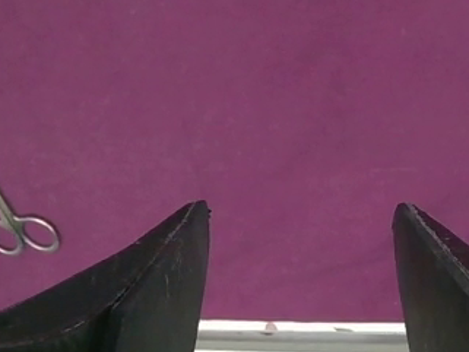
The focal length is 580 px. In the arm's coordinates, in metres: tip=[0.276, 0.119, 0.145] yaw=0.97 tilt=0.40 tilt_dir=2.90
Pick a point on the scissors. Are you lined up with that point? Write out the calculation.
Scissors: pixel (12, 225)
Where the gripper would land: (346, 47)
Offset right in the image ≈ -0.205 m
Offset up in the image ≈ -0.126 m
Image right, in the arm's axes = (cos(yaw), sin(yaw)) = (cos(0.97), sin(0.97)) = (0.565, 0.825)
Image up, in the arm's axes = (-sin(yaw), cos(yaw)) = (-0.825, 0.565)
Move = offset right × image right + offset up × image up = -0.205 × (0.565, 0.825) + (-0.126) × (-0.825, 0.565) = (-0.012, -0.240) m
Target = tip + move = (0.276, 0.119) + (-0.012, -0.240) = (0.264, -0.121) m
Length of the move = √((-0.012)² + (-0.240)²) = 0.240 m
Lined up (within 0.02 m)? 0.240 ≥ 0.02, so no
